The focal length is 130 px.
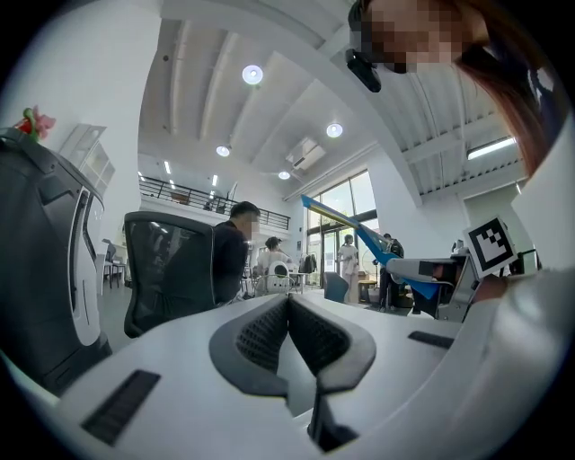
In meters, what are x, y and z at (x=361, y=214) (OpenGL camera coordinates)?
(2.801, 0.531, -4.740)

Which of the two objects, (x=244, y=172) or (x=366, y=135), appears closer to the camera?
(x=366, y=135)

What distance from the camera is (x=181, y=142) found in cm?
468.5

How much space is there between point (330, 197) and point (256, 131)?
170.80 inches

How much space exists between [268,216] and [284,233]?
1.362m

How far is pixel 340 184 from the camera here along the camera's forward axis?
582.8 cm

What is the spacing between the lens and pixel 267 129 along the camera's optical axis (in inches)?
182.12

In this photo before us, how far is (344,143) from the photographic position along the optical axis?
4626mm

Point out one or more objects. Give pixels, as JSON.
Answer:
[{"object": "squeegee", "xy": [359, 233]}]

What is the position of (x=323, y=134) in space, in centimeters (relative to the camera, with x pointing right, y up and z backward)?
(138.5, 355.0, -444.8)

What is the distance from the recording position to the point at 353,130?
13.191 feet

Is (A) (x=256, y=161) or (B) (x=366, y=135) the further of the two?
(A) (x=256, y=161)

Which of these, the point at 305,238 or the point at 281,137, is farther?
the point at 305,238

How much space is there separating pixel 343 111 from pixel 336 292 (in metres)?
5.150

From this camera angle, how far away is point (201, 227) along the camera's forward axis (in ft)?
1.520

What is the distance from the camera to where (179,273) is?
45.8 centimetres

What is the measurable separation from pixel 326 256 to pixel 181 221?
5950 mm

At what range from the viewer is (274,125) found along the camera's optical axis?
14.539ft
